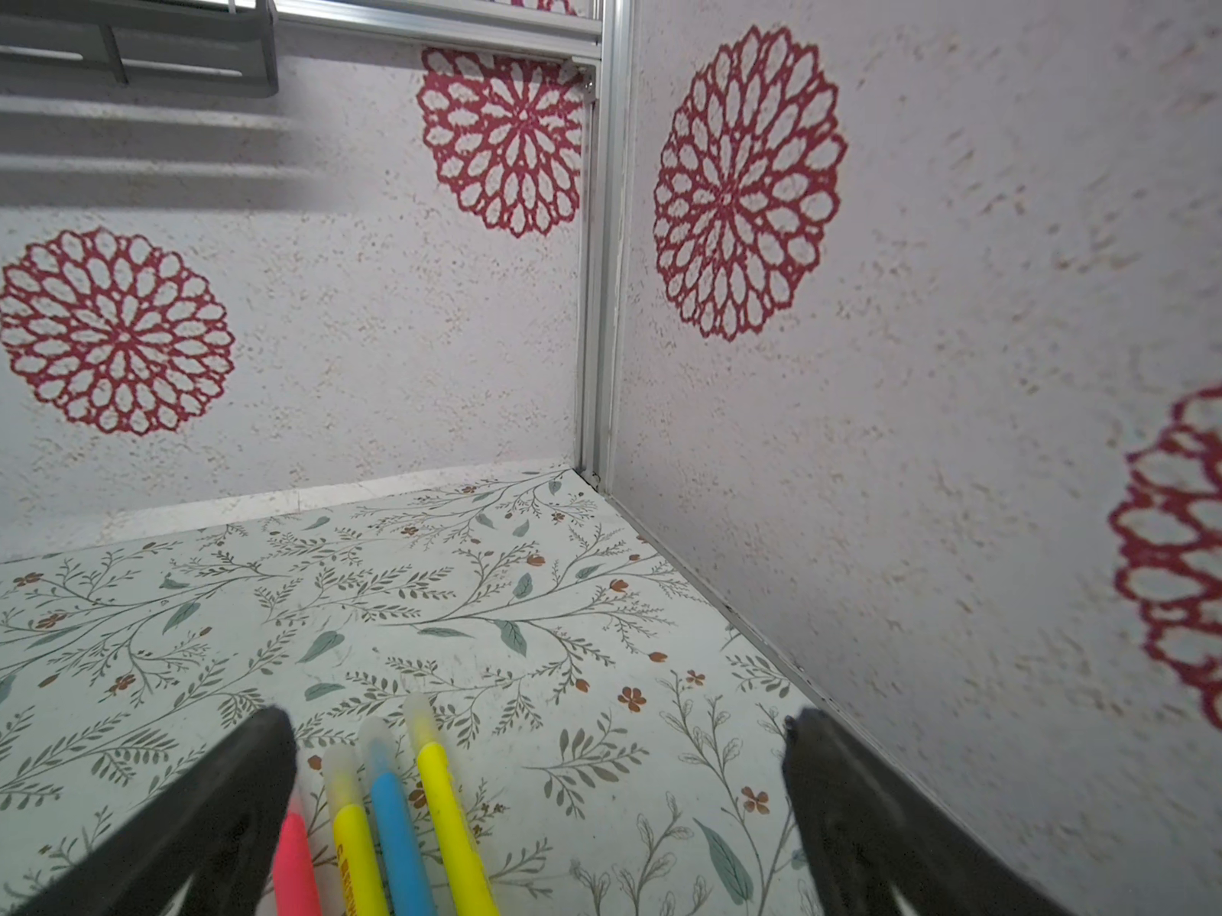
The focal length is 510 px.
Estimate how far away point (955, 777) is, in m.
0.299
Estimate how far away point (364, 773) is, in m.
0.267
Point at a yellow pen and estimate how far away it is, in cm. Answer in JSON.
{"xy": [468, 880], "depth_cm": 21.3}
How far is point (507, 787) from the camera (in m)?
0.262
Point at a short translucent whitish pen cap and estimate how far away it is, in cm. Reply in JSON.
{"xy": [377, 746], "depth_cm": 27.1}
